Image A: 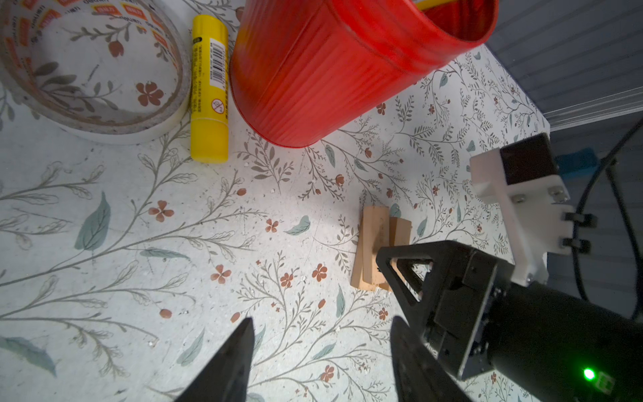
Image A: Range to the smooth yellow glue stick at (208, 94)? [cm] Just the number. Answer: 16.1
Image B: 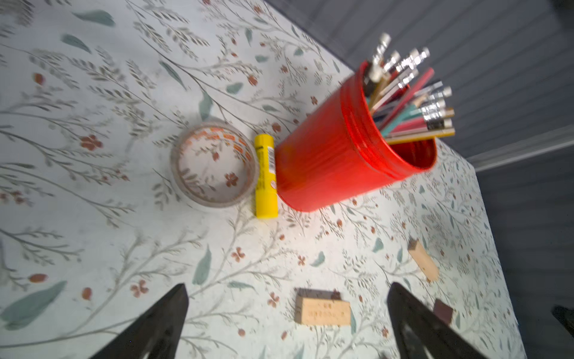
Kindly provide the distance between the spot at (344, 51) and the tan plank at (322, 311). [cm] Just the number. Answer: 49.3
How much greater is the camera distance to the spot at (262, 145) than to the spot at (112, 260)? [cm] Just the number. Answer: 8.4
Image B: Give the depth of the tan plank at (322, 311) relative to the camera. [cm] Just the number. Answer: 23.9
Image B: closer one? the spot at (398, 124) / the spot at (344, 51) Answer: spot at (398, 124)
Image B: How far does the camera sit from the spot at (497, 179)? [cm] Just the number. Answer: 69.4
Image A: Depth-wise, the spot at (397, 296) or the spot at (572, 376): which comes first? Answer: spot at (572, 376)
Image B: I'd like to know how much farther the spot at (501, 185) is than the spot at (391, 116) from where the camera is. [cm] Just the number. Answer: 48.3
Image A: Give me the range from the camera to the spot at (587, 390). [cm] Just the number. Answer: 10.1
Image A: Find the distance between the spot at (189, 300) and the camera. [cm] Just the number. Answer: 17.1
